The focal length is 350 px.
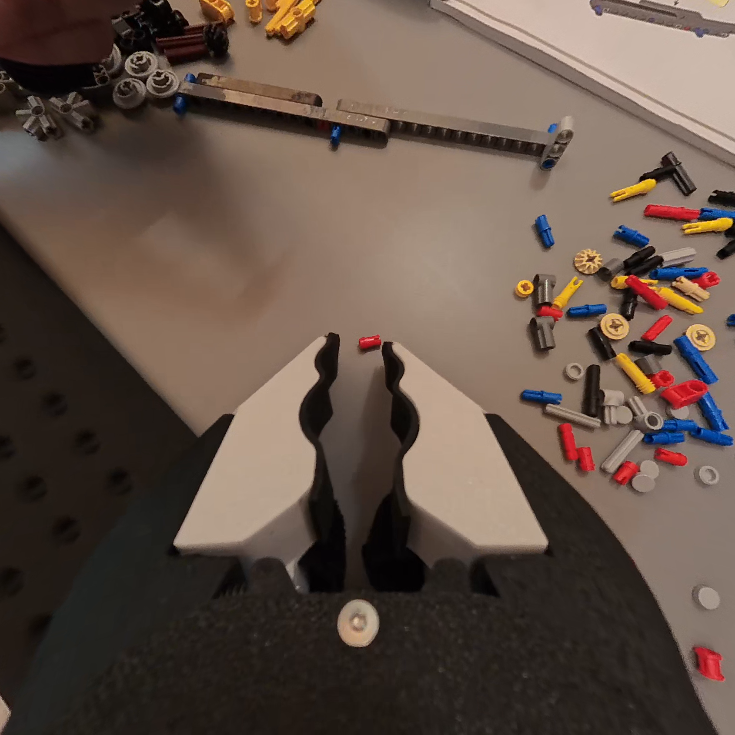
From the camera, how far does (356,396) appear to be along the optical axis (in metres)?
0.16

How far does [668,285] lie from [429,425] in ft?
0.54

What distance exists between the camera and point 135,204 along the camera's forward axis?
7.31 inches

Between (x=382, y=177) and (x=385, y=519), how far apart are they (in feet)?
0.56

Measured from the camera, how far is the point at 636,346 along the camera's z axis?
16.1 centimetres

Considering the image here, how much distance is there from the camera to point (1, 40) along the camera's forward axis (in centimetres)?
13.5

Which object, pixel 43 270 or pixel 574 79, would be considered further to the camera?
pixel 574 79

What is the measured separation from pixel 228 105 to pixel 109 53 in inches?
2.19

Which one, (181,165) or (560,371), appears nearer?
(560,371)

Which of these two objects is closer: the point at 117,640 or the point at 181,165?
the point at 117,640

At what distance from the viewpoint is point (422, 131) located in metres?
0.20

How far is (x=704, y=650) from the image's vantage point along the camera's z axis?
0.426 ft

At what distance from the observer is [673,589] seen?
5.45 inches

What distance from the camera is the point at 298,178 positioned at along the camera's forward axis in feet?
0.62

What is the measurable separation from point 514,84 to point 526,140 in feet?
0.15

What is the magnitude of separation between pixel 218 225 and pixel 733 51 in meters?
0.30

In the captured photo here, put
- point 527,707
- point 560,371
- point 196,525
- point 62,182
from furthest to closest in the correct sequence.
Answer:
point 62,182, point 560,371, point 196,525, point 527,707

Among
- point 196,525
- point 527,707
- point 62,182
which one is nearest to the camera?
point 527,707

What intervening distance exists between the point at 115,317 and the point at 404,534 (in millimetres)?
172

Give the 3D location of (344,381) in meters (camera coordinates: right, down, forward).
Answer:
(-0.010, 0.007, 0.162)

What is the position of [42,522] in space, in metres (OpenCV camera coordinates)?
(-0.120, 0.058, 0.126)

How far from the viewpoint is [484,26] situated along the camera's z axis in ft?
0.69

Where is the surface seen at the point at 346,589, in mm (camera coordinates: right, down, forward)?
(-9, 91, 139)
